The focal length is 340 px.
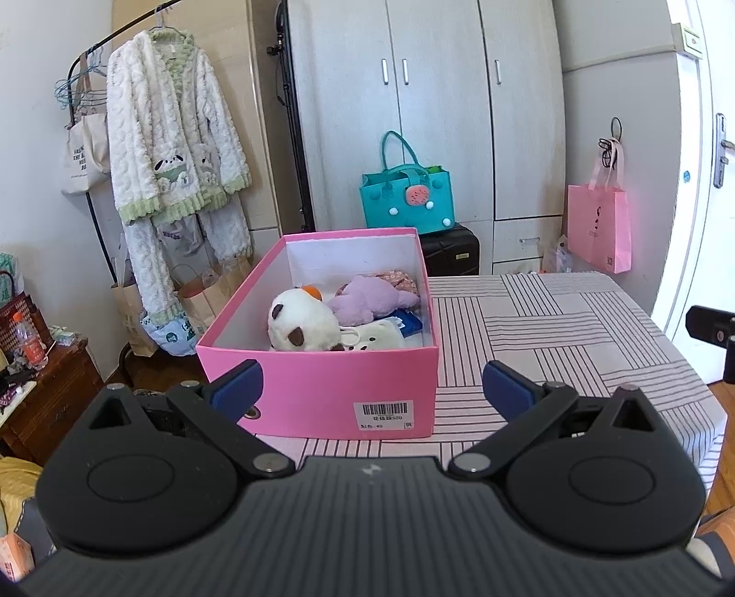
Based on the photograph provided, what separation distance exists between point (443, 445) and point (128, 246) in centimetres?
99.4

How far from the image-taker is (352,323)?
40.7 centimetres

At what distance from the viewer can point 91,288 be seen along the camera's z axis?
1.109 m

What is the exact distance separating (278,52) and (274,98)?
224mm

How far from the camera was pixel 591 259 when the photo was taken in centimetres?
100.5

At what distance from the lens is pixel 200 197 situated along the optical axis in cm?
95.2

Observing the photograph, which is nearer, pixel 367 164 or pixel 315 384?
pixel 315 384

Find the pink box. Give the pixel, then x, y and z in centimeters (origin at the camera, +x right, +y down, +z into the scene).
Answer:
[317, 391], at (-4.2, 8.8, 26.7)

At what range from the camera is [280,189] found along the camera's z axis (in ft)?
4.458

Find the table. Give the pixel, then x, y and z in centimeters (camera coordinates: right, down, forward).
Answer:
(551, 322), at (25.5, 5.5, 43.2)

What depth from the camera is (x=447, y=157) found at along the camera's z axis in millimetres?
1179

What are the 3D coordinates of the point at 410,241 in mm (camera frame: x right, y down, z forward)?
(60, -61, 495)

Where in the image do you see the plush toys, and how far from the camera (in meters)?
(322, 322), 0.352 meters

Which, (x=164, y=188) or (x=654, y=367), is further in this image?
(x=164, y=188)

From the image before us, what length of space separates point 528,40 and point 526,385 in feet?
4.651

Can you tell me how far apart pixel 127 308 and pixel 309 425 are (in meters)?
1.314

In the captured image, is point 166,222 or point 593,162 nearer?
point 166,222

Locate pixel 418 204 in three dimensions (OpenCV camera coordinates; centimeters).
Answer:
(15.5, -24.9, 106.2)

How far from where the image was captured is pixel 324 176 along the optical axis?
1186 mm

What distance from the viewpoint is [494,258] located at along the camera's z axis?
1.373 m
